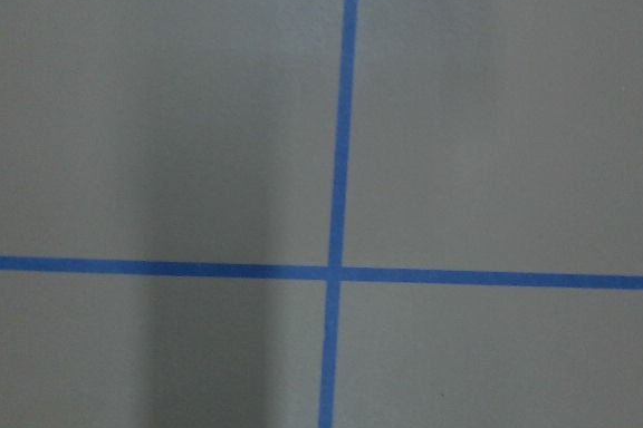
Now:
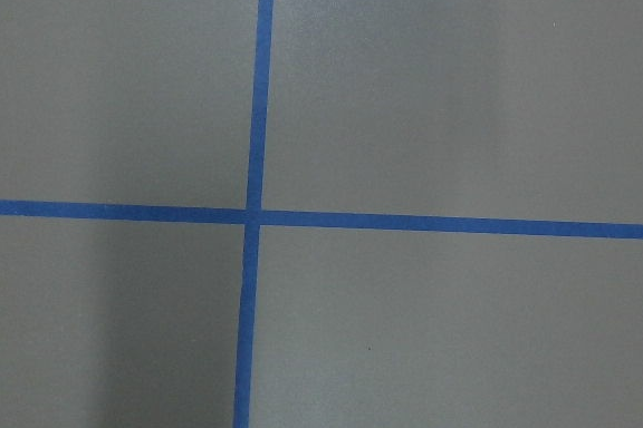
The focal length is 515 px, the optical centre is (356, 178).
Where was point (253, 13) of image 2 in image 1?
[332, 81]
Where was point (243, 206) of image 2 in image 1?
[326, 263]
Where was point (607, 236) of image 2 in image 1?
out of view
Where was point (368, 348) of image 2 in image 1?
[441, 395]
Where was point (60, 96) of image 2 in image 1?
[155, 162]
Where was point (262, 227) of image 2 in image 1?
[342, 283]
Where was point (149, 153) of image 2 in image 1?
[237, 214]
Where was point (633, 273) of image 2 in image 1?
out of view
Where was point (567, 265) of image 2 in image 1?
[628, 318]
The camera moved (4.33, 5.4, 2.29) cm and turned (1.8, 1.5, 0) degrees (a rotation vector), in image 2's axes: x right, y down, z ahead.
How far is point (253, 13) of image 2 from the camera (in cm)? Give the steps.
Match in image 1: (332, 81)
Lens distortion: small
Corrected for the turn = (332, 81) rotated by (-1.8, -1.5, 0) degrees = (319, 98)
Disparity in y = 98 − 13 = 85 px
Pixels from centre = 98 − 178 = -80 px
Depth = (focal length × move down − pixels from centre × move ahead) / disparity = (515 × 5.4 − (-80) × 2.29) / 85 = (2781 − (-183.2)) / 85 = 2964.2 / 85 = 34.9 cm
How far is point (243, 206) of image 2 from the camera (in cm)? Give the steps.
Match in image 1: (326, 263)
Lens distortion: small
Corrected for the turn = (326, 263) rotated by (-1.8, -1.5, 0) degrees = (312, 280)
Disparity in y = 280 − 206 = 74 px
Pixels from centre = 280 − 178 = 102 px
Depth = (focal length × move down − pixels from centre × move ahead) / disparity = (515 × 5.4 − 102 × 2.29) / 74 = (2781 − 233.58) / 74 = 2547.42 / 74 = 34.4 cm
